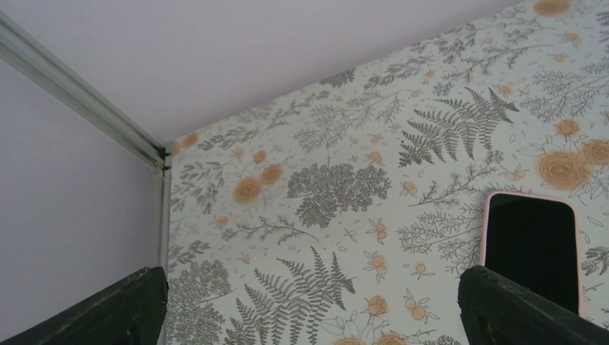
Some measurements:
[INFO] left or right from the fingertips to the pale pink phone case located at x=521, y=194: right
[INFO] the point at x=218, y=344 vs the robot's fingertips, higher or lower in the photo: lower
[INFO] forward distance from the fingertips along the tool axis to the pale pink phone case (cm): 20.1
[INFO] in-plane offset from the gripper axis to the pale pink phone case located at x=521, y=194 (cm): right by 21.1; down by 7.9
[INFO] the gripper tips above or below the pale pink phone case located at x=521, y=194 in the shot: below
